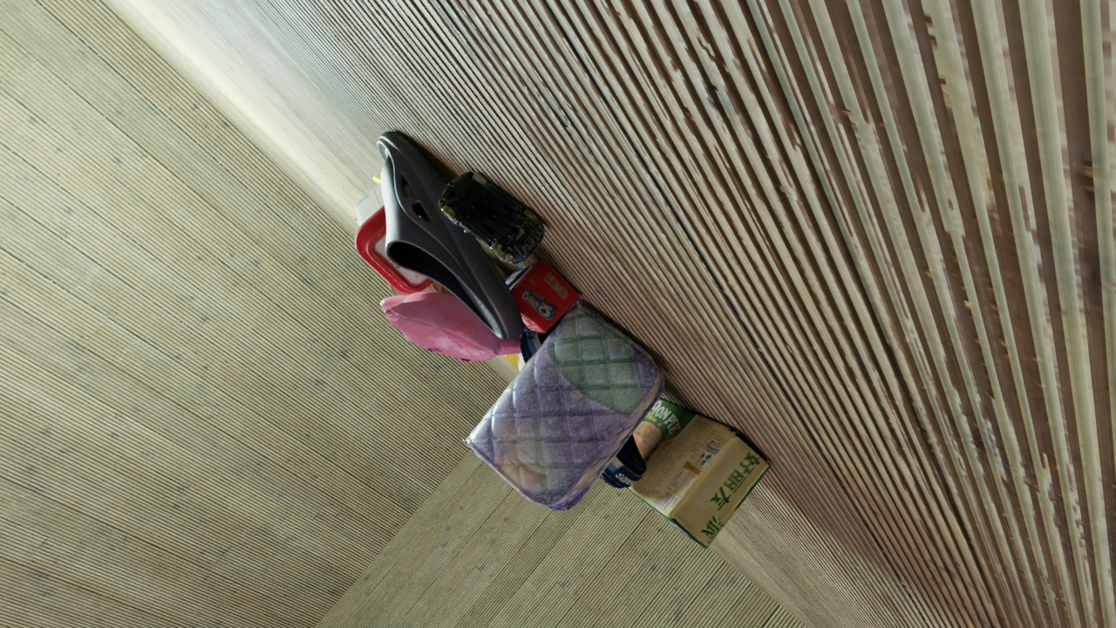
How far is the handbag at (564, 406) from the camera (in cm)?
82.8
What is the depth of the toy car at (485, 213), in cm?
69.9
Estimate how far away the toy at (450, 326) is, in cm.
97.8
